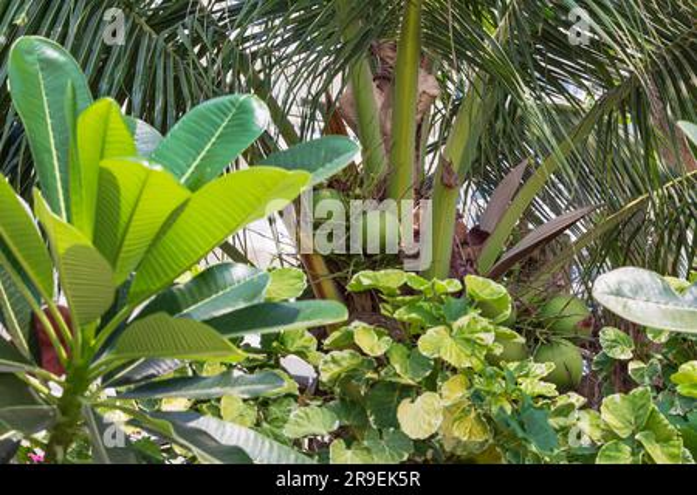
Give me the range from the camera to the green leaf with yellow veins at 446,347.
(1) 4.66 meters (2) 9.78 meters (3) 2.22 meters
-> (1) 4.66 meters
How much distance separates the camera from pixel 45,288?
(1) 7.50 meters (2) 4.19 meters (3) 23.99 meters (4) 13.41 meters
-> (2) 4.19 meters
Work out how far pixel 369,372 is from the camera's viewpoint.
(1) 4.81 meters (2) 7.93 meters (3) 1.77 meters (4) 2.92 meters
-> (1) 4.81 meters
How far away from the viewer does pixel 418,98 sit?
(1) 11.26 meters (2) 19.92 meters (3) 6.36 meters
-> (3) 6.36 meters
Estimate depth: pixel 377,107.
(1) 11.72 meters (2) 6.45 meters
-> (2) 6.45 meters
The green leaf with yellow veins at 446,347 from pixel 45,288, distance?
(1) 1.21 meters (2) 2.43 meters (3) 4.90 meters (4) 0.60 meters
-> (1) 1.21 meters
